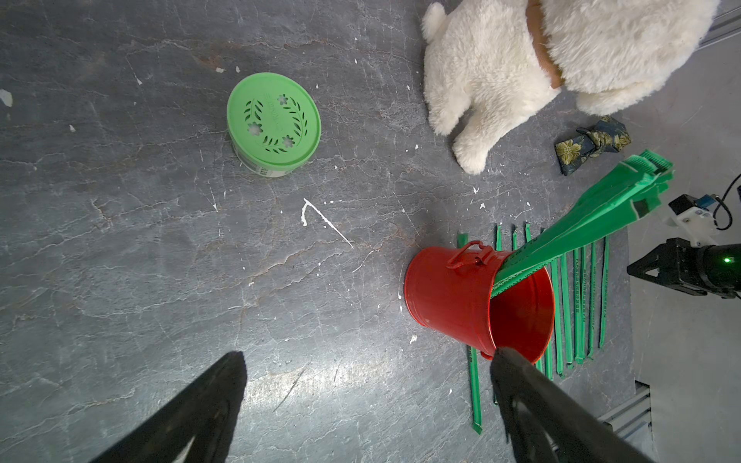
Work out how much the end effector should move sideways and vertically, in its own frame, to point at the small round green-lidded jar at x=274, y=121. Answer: It's 7.2 cm left and 6.3 cm up.
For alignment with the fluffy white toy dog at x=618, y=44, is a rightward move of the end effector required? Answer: yes
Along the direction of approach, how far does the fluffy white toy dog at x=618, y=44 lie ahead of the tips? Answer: Roughly 18.1 cm ahead of the tips.
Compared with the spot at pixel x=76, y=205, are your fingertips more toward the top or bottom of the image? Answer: The fingertips are nearer the bottom of the image than the spot at pixel x=76, y=205.
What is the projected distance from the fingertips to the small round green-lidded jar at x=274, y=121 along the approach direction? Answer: About 14.3 cm along the axis.
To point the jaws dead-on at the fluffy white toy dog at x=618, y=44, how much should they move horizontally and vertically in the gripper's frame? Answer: Move the gripper 19.9 cm right and 11.3 cm up.
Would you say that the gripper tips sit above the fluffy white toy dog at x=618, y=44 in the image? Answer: No.
